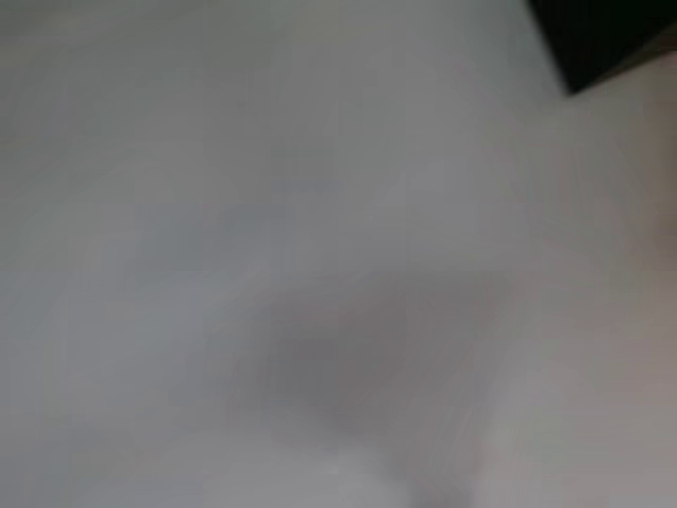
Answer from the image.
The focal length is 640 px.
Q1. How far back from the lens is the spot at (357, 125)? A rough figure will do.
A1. 216 millimeters

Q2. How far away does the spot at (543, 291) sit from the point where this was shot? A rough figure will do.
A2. 220 millimeters

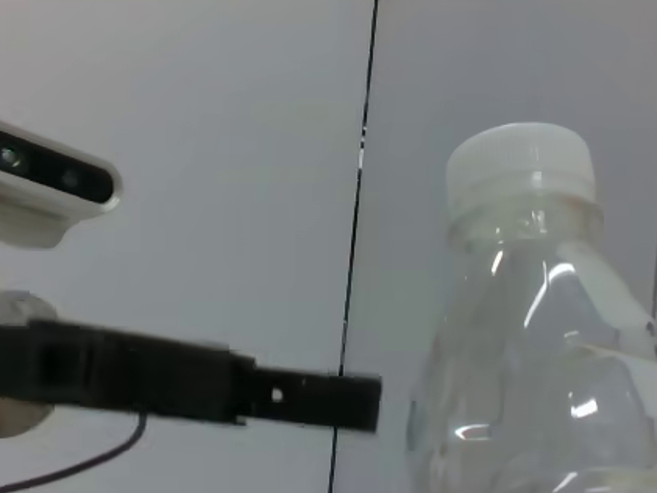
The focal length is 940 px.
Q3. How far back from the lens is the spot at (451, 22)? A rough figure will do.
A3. 850 millimeters

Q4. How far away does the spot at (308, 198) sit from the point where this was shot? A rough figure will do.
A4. 934 millimeters

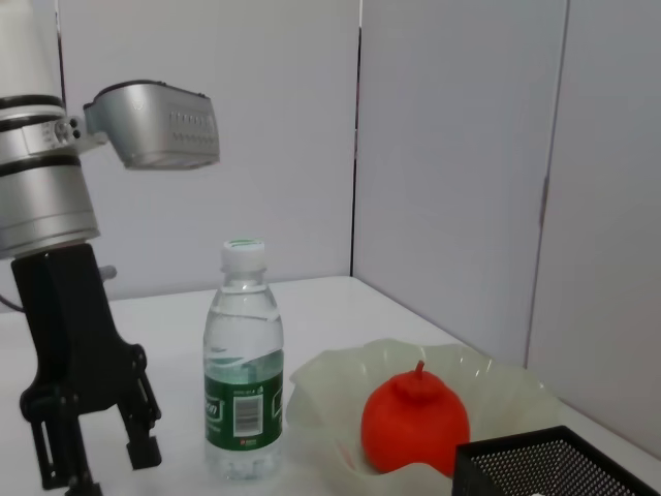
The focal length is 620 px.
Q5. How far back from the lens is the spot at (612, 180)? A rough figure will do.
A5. 534 millimeters

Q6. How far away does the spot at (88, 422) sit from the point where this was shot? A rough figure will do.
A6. 546 millimeters

